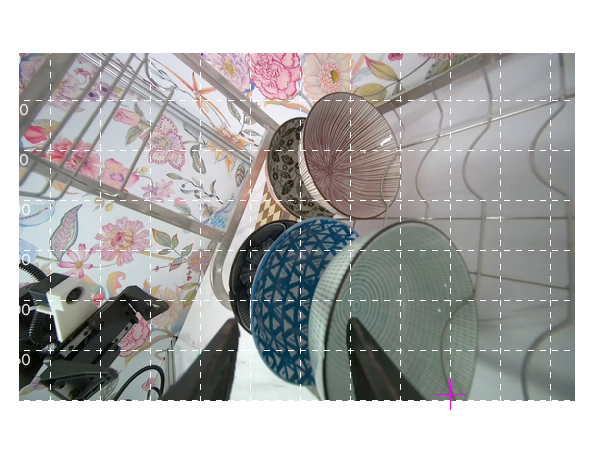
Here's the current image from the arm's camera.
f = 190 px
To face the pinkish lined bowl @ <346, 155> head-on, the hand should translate 2.8 inches right and 1.8 inches up.
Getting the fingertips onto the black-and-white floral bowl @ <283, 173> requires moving 0.2 inches left, 0.7 inches up and 7.9 inches forward.
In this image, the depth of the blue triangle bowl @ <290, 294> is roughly 5.5 inches.
